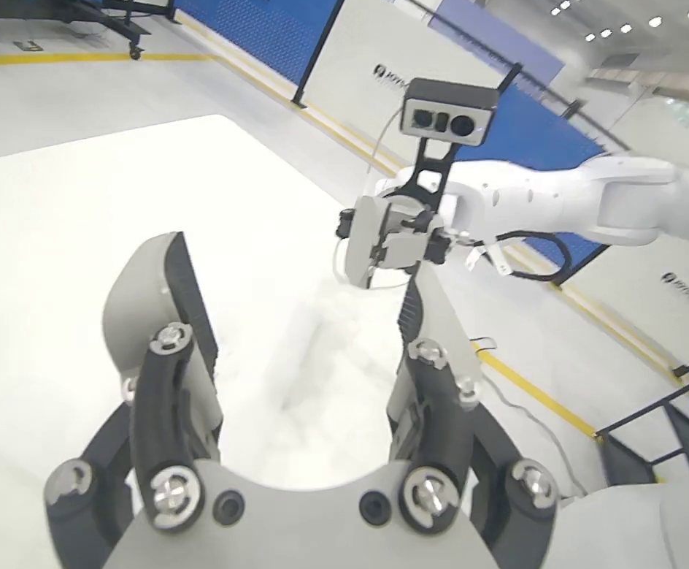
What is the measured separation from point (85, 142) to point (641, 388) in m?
3.71

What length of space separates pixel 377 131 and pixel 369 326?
2958 mm

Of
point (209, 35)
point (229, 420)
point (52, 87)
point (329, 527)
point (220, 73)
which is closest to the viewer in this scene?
point (329, 527)

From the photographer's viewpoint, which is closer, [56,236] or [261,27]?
[56,236]

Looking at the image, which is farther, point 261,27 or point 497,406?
point 261,27

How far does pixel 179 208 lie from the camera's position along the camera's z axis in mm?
470

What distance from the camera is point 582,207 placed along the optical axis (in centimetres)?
41.4

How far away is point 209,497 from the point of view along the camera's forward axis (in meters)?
0.06

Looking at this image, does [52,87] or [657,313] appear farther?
[657,313]

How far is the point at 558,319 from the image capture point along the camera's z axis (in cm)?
288.4

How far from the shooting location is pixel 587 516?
0.39 metres

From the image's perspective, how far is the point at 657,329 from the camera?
10.796 ft

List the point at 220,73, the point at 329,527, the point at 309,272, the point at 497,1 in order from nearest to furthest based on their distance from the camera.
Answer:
1. the point at 329,527
2. the point at 309,272
3. the point at 220,73
4. the point at 497,1

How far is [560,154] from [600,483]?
88.79 inches

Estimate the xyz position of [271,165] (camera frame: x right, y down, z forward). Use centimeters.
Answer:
(-15.0, -24.4, 69.4)

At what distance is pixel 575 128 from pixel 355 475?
3163mm

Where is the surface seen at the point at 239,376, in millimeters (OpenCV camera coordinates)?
(-112, 98, 365)

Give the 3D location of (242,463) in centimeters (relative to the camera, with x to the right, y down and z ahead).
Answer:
(-9.2, 16.3, 31.4)

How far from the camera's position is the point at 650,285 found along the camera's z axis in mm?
3116

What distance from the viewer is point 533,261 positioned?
3.32 m

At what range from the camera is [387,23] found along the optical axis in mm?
2625

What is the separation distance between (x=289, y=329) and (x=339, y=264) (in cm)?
19.3

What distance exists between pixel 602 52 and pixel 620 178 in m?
6.55
